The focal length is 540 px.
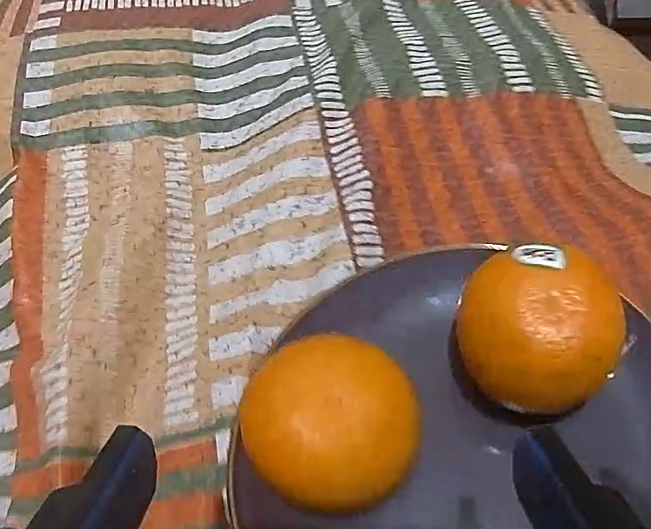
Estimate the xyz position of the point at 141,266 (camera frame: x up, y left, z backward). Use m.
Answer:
(0.000, 0.093, -0.262)

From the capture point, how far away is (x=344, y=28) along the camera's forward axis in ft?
1.162

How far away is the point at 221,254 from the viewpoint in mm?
278

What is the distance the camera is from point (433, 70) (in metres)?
0.336

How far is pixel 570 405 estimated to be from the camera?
186mm

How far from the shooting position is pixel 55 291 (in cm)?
25.2

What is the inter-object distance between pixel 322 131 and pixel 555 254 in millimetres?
165

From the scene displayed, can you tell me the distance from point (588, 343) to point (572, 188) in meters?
0.147

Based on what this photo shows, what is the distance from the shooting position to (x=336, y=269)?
255mm

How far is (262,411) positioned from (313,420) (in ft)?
0.057

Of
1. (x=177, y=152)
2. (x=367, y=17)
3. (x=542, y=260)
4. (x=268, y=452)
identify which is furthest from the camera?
(x=367, y=17)

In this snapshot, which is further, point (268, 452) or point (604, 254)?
point (604, 254)

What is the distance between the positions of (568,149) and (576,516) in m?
0.290

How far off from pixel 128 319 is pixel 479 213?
192 mm

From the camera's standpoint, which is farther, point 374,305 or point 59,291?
point 59,291

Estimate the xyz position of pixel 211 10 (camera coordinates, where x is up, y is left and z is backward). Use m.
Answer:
(0.195, 0.088, -0.375)

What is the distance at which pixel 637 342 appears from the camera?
0.207 meters

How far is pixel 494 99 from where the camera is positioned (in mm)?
326

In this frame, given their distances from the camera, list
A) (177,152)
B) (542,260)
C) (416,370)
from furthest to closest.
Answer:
(177,152)
(416,370)
(542,260)

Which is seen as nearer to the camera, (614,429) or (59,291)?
(614,429)

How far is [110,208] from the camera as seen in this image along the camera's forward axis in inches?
11.30

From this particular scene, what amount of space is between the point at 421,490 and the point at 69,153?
0.269m

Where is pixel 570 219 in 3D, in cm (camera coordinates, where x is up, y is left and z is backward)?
(2.5, -13.2, -26.9)
